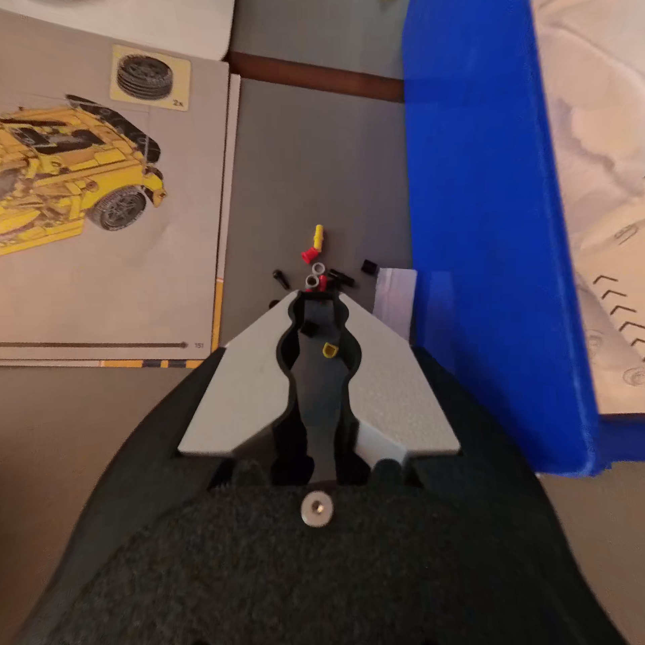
With the blue bin at (x=488, y=244) as zero, what's the depth of the instruction booklet at (x=111, y=209)? (Unit: metres) Round it. 0.07 m
Tell me how far into the scene the spot at pixel (x=641, y=235) sits, measured from the camera. (Unit: metres) Round it. 0.10 m
Distance of the blue bin at (x=488, y=244) relative to the spot at pixel (x=206, y=167)? (Unit: metres) Round it. 0.16 m
I want to know how far the spot at pixel (x=396, y=415) is from the camera. (Unit: metres) Round it. 0.07 m
How distant is the spot at pixel (x=191, y=328) from the instruction booklet at (x=111, y=209)? (Unit: metres) Round it. 0.08 m
Need depth of the spot at pixel (x=572, y=518) from the camera. (Unit: metres) Round it. 0.15 m
